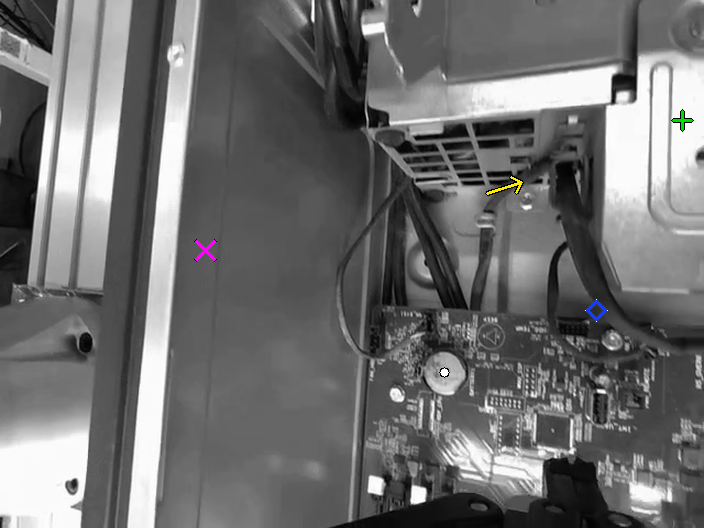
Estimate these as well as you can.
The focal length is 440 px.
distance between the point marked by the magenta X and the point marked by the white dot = 5.1 in
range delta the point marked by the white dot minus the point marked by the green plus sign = 3.4 in
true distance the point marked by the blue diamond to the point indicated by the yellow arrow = 2.6 in
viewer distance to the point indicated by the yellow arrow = 7.1 in
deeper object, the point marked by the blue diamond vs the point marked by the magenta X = The point marked by the blue diamond
